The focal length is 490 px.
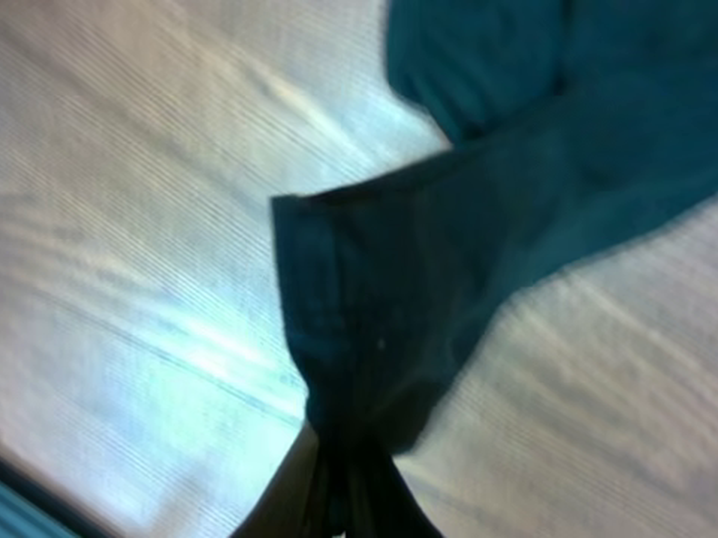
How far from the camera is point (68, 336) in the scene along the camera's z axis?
349mm

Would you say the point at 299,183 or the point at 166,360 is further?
the point at 166,360

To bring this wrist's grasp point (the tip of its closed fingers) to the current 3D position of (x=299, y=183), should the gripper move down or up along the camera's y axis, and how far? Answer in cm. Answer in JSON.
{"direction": "up", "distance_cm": 8.9}

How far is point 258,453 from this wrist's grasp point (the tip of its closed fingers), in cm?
28.2

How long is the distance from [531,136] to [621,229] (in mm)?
76

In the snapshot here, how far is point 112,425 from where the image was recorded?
359 mm

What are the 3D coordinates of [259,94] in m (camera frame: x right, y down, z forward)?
(-0.062, -0.109, 0.300)

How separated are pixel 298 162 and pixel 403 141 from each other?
0.218ft

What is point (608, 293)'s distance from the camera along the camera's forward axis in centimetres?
30.0

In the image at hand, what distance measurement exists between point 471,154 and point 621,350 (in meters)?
0.153

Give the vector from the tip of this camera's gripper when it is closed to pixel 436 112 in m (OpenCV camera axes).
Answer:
(0.050, -0.127, 0.195)

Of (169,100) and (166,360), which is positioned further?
(166,360)

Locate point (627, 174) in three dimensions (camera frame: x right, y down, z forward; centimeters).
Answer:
(15.4, -5.5, 28.4)

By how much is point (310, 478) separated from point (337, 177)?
253mm

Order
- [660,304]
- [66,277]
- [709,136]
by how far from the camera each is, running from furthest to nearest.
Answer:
[66,277], [660,304], [709,136]

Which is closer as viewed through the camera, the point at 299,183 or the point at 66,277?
the point at 299,183

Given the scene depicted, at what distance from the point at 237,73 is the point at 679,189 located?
0.271 m

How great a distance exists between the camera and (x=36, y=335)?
13.83 inches

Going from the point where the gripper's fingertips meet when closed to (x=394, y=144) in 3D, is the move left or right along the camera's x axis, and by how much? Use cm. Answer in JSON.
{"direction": "right", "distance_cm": 2.6}

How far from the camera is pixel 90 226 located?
32.9cm

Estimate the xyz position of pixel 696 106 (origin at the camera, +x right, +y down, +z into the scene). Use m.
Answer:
(0.185, -0.089, 0.273)

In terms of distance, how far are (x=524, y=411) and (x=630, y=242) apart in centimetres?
12.4

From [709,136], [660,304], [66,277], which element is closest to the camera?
[709,136]

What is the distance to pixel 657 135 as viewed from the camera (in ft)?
0.913

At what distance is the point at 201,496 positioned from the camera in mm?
363

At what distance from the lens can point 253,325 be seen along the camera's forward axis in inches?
13.00

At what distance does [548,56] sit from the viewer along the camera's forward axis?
28.1cm
